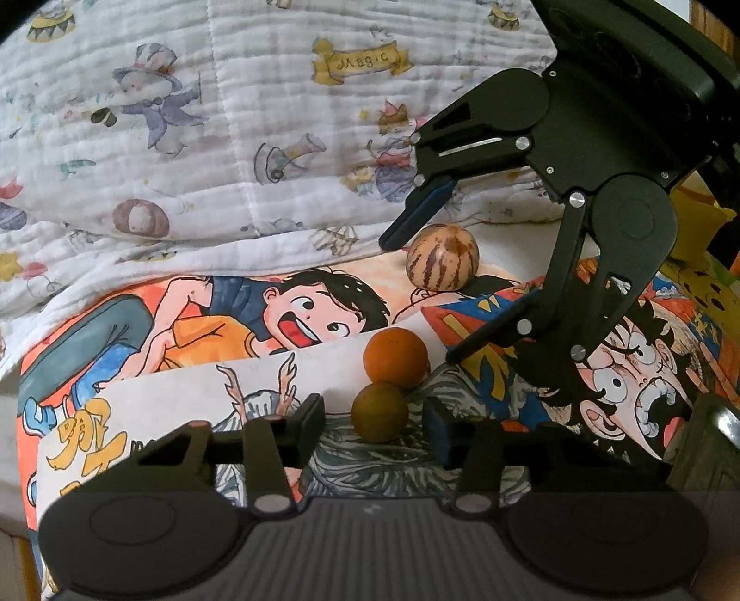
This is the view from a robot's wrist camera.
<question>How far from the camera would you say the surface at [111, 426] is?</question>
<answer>13.5 centimetres.</answer>
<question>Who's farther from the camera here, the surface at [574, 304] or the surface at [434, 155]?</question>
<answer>The surface at [434, 155].</answer>
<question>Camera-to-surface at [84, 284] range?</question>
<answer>17.1 centimetres.</answer>
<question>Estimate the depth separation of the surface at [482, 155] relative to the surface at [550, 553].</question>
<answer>11.3 centimetres.</answer>
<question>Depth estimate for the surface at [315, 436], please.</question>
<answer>13.0 centimetres.</answer>
